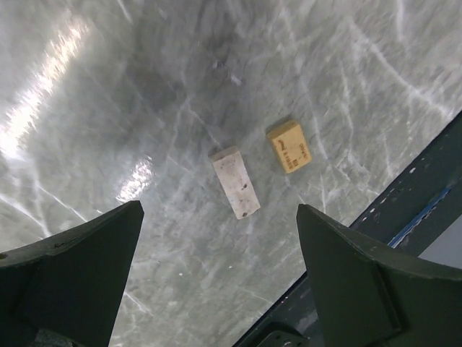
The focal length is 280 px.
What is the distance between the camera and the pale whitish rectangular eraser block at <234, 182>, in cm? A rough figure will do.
20 centimeters
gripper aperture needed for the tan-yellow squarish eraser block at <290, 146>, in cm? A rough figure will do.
2 centimeters
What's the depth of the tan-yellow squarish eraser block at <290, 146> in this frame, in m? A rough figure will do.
0.20 meters
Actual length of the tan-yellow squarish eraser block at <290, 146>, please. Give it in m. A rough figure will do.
0.04 meters
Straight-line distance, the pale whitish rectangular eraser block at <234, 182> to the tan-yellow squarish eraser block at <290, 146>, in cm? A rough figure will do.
5 centimeters
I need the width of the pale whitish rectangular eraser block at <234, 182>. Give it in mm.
19 millimeters
